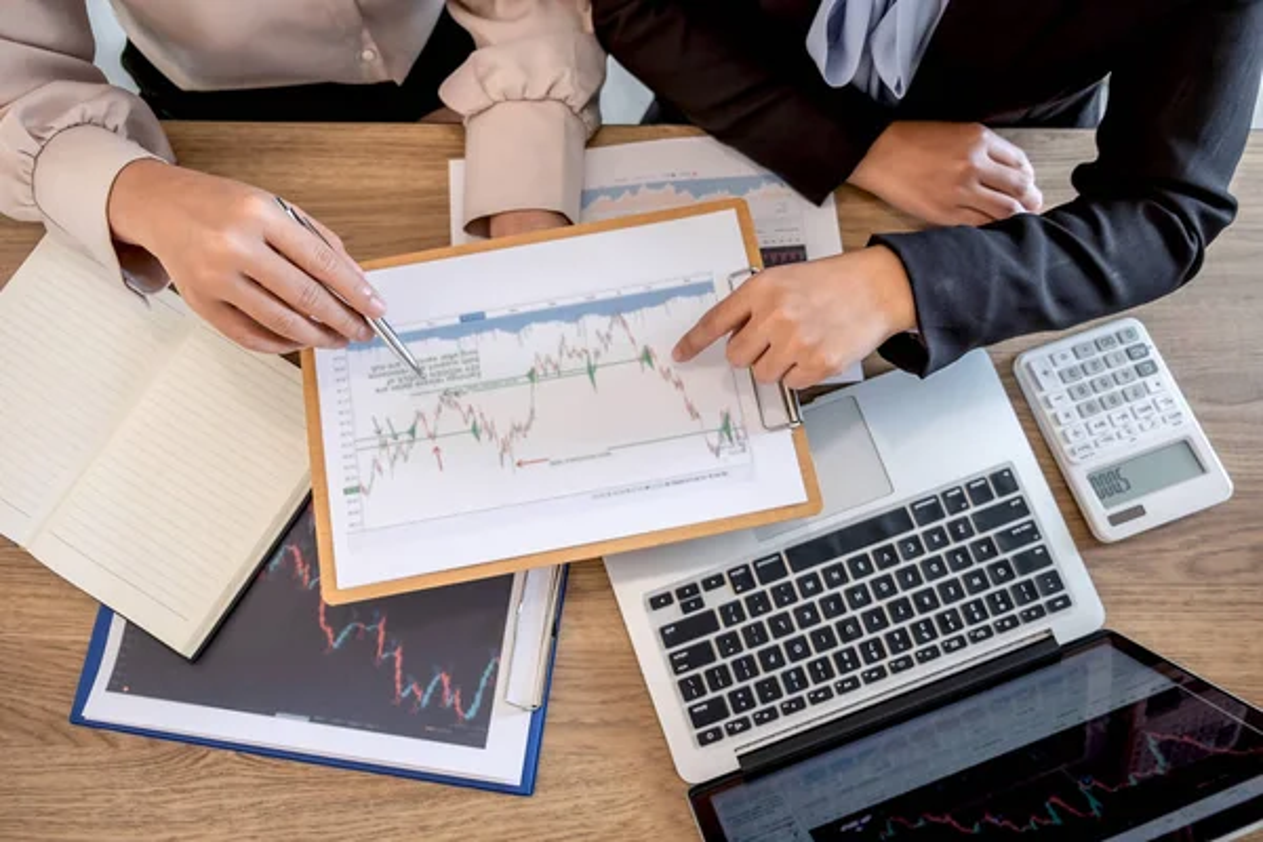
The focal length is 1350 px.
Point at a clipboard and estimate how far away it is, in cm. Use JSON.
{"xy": [765, 396], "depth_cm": 90.1}
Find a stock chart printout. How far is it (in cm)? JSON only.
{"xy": [544, 405], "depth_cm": 89.2}
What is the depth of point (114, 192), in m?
0.90
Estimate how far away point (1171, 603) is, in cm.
91.7
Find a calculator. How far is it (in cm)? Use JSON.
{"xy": [1120, 430], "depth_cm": 93.2}
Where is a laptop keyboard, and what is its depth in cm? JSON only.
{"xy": [857, 607], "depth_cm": 90.5}
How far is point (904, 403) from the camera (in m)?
0.94
